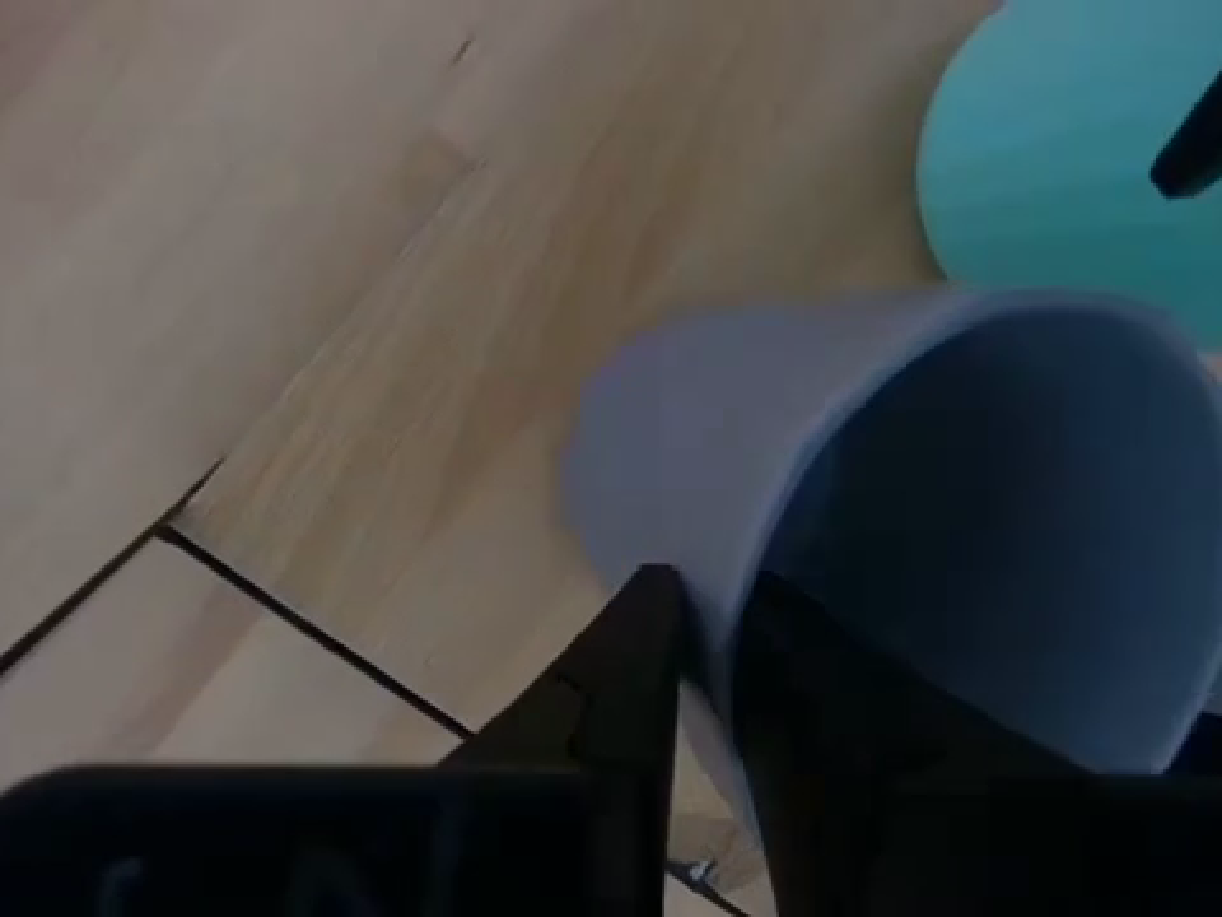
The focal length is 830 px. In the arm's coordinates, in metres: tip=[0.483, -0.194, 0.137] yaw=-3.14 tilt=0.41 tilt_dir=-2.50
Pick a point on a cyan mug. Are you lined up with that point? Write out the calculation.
Cyan mug: pixel (1075, 77)
Spot straight below the gripper: (537, 502)
Gap right in the picture ≈ 0.092 m
Gap up in the picture ≈ 0.089 m
Picture right, in the arm's axes = (cos(yaw), sin(yaw)) = (cos(-3.14), sin(-3.14)) = (-1.000, -0.002)
Picture up, in the arm's axes = (-sin(yaw), cos(yaw)) = (0.002, -1.000)
Move = gap right × picture right + gap up × picture up = 0.092 × (-1.000, -0.002) + 0.089 × (0.002, -1.000) = (-0.092, -0.089) m
New position = tip + move = (0.483, -0.194) + (-0.092, -0.089) = (0.391, -0.283) m
Distance to move = √((-0.092)² + (-0.089)²) = 0.128 m
Lined up (within 0.02 m)? 0.128 ≥ 0.02, so no
